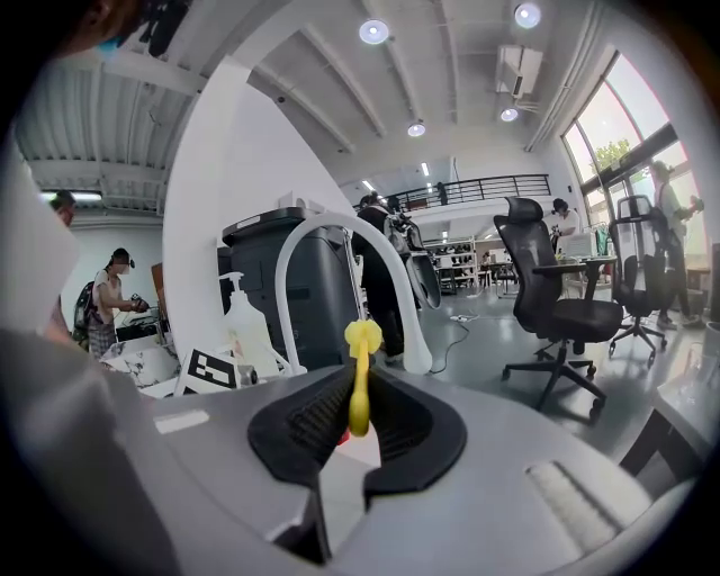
Q: Please tell me whether the surface at (449,161) or the surface at (397,388) is farther from the camera.
A: the surface at (449,161)
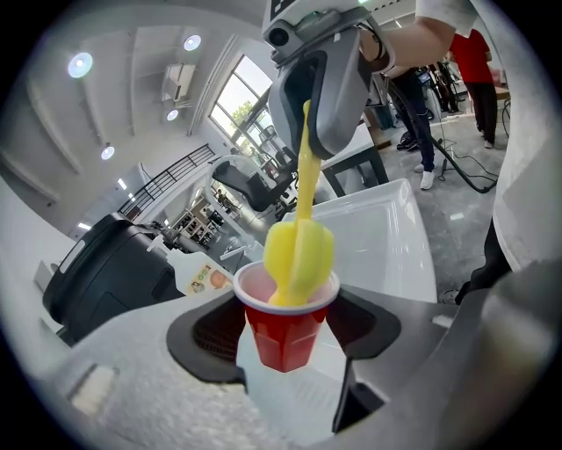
Q: Please tell me whether the surface at (317,146) or the surface at (168,293) is farther from the camera.
A: the surface at (168,293)
